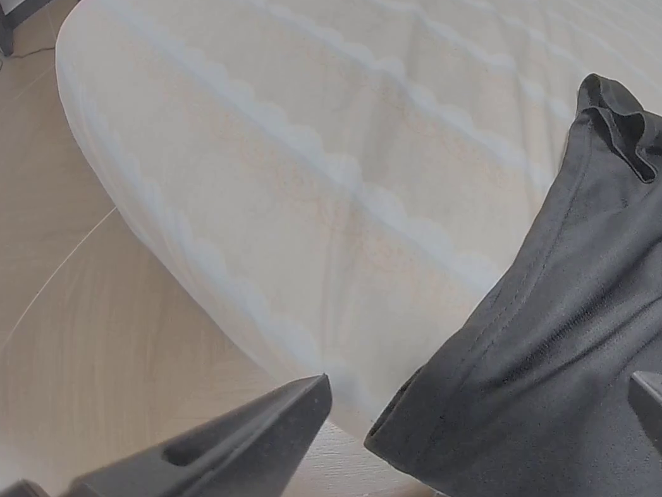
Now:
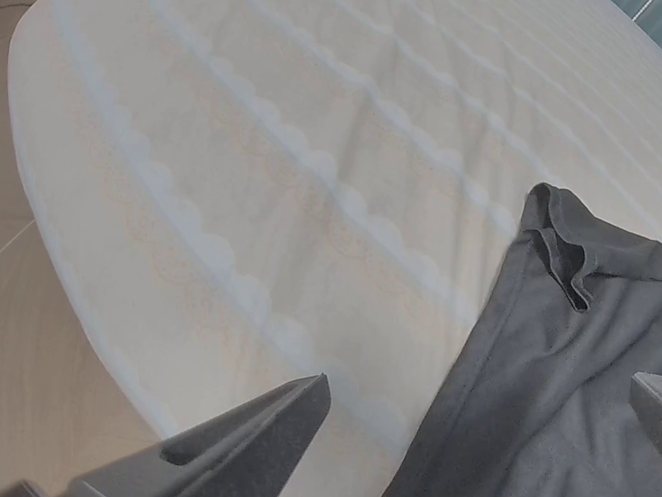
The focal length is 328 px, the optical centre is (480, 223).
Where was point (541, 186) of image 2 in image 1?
[591, 77]
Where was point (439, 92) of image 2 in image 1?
[479, 15]
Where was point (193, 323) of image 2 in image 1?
[284, 197]
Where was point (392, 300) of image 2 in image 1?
[473, 167]
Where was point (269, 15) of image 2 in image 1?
out of view
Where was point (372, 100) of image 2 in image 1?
[422, 22]
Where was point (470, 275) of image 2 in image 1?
[540, 148]
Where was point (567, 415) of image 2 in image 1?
[649, 267]
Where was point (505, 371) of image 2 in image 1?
[590, 223]
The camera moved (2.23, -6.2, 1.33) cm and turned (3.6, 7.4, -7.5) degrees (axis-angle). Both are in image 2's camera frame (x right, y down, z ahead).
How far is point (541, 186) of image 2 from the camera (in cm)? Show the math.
Same point in image 1: (591, 77)
Lens distortion: too large to triangulate
Depth by eye: about 24.6 cm
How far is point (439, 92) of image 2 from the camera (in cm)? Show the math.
Same point in image 1: (479, 15)
Lens distortion: too large to triangulate
Depth by eye: about 26.4 cm
